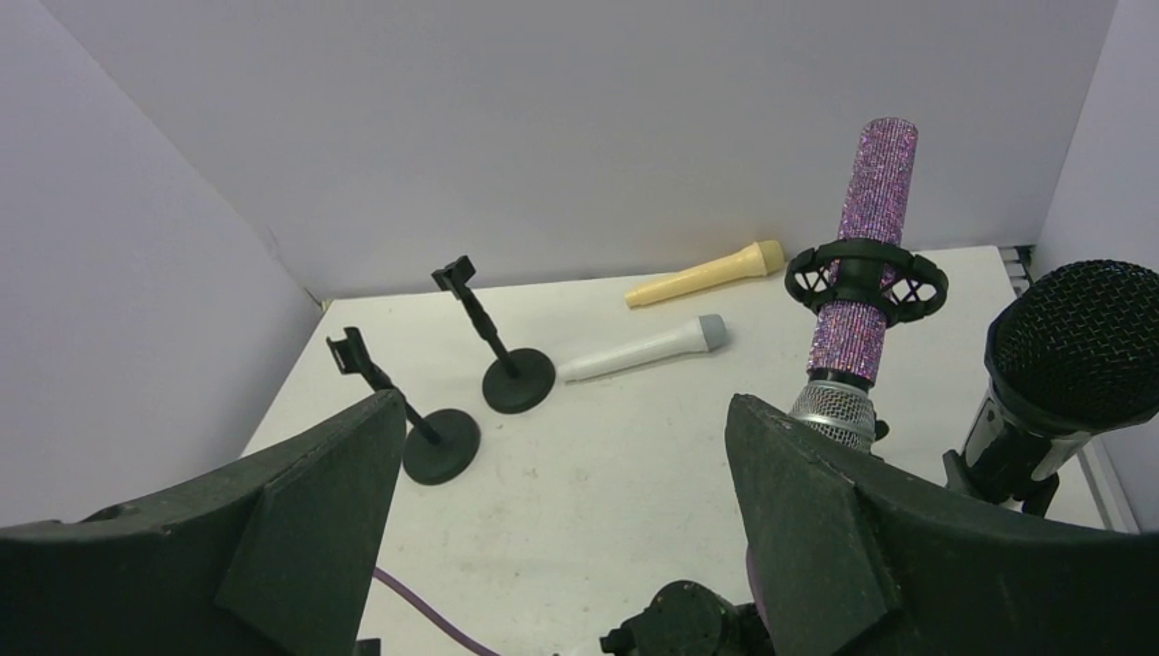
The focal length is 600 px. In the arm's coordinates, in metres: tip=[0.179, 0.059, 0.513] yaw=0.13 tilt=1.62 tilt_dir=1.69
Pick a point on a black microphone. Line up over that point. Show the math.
Black microphone: pixel (1072, 338)
Where the gripper would land: below the image
Error right in the image ≈ 0.141 m
Error up in the image ≈ 0.026 m
Image right, in the arm's axes = (cos(yaw), sin(yaw)) = (cos(0.13), sin(0.13)) = (0.992, 0.130)
Image up, in the arm's axes = (-sin(yaw), cos(yaw)) = (-0.130, 0.992)
Move = error right × image right + error up × image up = 0.141 × (0.992, 0.130) + 0.026 × (-0.130, 0.992) = (0.136, 0.044) m
Goal = tip + move = (0.179, 0.059) + (0.136, 0.044) = (0.315, 0.103) m
Length of the move = √(0.136² + 0.044²) = 0.143 m
Lined up already (within 0.02 m)? 0.143 ≥ 0.02, so no
